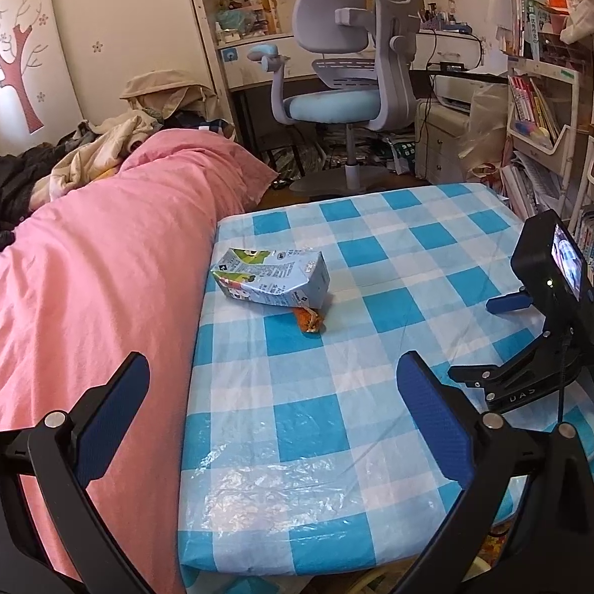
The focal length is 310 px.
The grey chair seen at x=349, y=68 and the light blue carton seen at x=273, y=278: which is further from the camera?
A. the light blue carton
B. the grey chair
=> B
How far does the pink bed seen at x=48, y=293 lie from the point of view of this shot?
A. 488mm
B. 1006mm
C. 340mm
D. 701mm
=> C
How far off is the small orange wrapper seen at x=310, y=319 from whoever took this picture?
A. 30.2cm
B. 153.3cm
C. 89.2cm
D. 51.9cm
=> A
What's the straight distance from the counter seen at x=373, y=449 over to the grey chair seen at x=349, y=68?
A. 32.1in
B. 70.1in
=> A
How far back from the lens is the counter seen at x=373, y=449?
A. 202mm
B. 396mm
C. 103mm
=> A
